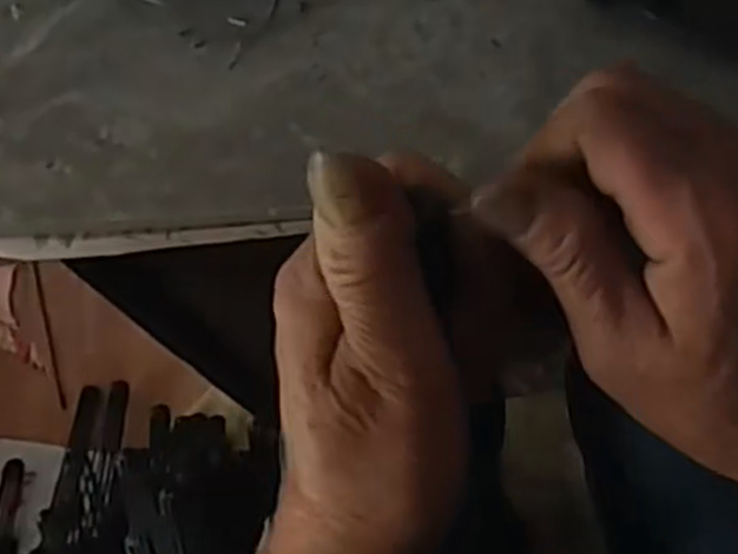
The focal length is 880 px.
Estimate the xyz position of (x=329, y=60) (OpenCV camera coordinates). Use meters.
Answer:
(-0.017, -0.095, 0.386)

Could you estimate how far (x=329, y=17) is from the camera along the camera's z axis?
1.296 ft

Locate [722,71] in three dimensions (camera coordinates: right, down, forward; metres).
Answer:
(0.150, -0.087, 0.354)

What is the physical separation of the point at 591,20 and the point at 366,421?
233 mm

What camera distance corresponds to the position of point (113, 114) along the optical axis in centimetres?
38.8

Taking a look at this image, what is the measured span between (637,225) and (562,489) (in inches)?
12.63

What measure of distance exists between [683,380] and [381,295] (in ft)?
0.248

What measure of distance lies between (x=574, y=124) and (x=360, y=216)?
2.22 inches

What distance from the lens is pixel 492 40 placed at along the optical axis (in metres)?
0.381

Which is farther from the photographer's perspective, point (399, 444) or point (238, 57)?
point (238, 57)

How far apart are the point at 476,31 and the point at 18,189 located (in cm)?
20.4

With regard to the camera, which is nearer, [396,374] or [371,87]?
[396,374]

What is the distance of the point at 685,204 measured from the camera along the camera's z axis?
194mm

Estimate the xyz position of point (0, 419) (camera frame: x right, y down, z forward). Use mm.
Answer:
(-478, 184, 1242)

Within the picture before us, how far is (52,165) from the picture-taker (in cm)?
38.4

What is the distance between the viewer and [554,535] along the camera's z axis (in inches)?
19.22

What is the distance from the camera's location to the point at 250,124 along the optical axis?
0.378m

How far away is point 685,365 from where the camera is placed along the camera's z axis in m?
0.205

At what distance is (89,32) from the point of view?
1.338 feet
